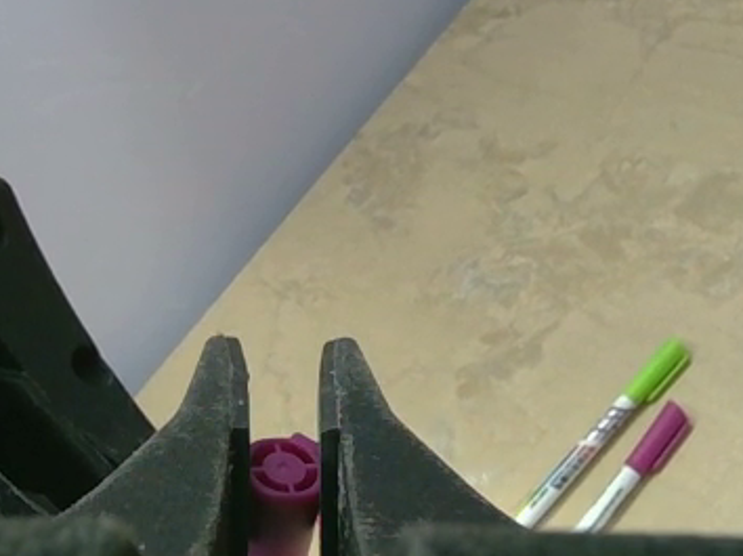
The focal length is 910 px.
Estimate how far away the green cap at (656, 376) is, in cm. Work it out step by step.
Real span ~ 3.8 cm
Endpoints: (636, 400), (683, 346)
Span in pixels = sqrt((683 - 636)**2 + (400 - 346)**2) = 72 px
Depth = focal length * real span / span in pixels = 910 * 3.8 / 72 = 48.0 cm
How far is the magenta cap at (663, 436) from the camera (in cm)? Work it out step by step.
Real span ~ 3.9 cm
Endpoints: (638, 471), (683, 410)
Span in pixels = sqrt((683 - 638)**2 + (471 - 410)**2) = 76 px
Depth = focal length * real span / span in pixels = 910 * 3.9 / 76 = 46.7 cm
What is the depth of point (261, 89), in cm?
79.0
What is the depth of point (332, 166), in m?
0.80
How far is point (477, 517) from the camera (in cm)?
8.0
